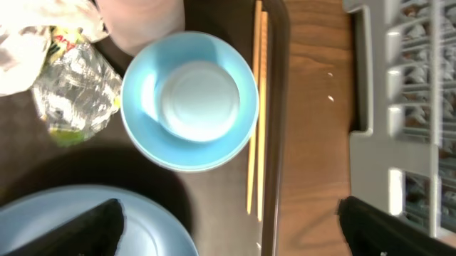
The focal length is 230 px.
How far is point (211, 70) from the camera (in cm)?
16.1
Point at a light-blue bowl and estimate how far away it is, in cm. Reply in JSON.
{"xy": [181, 155], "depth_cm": 21.7}
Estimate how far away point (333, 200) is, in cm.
31.0
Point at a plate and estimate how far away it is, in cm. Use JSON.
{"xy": [155, 237], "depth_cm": 24.6}
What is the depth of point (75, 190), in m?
0.189
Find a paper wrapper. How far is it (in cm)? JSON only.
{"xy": [78, 82], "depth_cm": 20.7}
